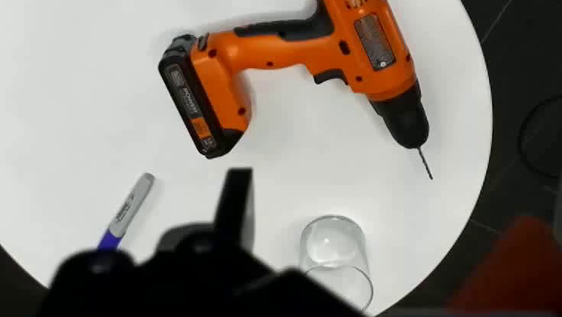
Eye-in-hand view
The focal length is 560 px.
Pick the nearer of the drill located at 279,51 and the marker located at 129,210. The drill
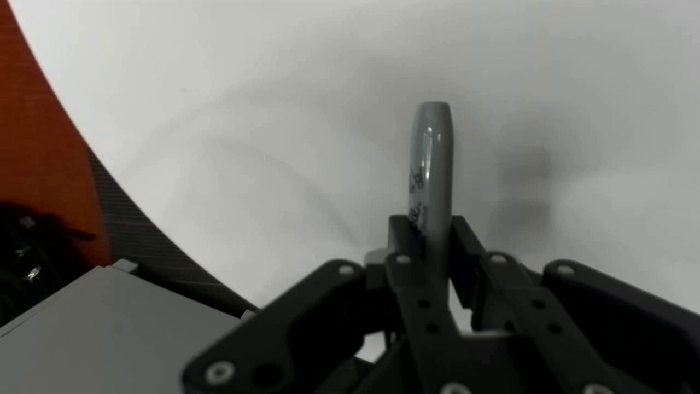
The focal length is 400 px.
Pick the nearer of the grey cabinet located at 115,334 and the marker located at 431,159. The marker
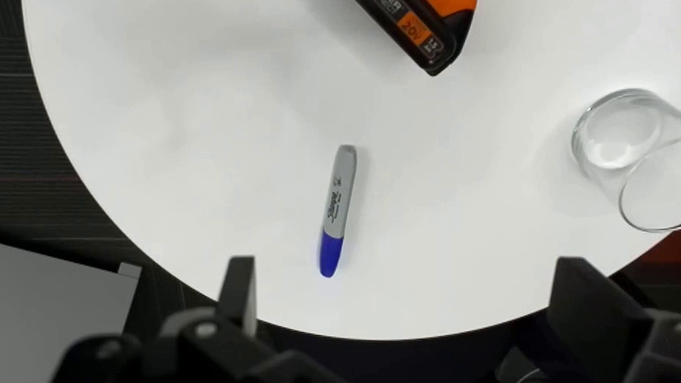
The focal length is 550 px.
Pick the nearer of the surface at 375,256 and the orange-and-black power drill located at 407,7. The orange-and-black power drill located at 407,7
